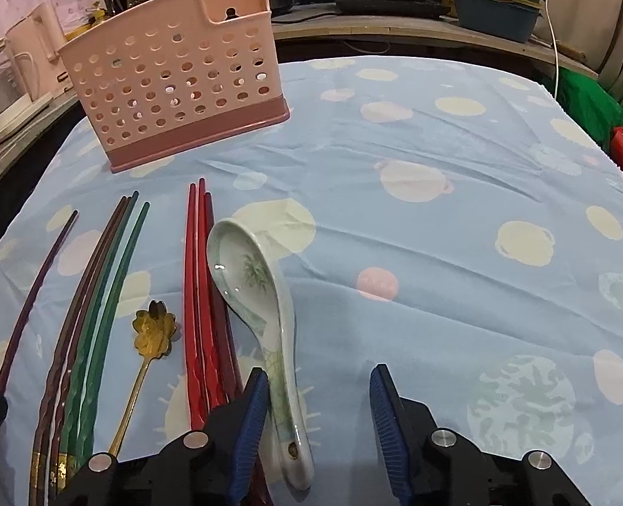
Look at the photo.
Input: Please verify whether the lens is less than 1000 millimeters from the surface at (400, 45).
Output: yes
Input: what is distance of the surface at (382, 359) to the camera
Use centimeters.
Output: approximately 12.6 centimeters
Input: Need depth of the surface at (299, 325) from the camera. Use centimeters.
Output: approximately 14.2 centimeters
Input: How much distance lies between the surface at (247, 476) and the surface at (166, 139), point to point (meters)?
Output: approximately 0.283 meters
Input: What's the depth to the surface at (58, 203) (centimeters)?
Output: approximately 26.9 centimeters
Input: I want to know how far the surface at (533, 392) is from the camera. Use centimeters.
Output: approximately 10.4 centimeters
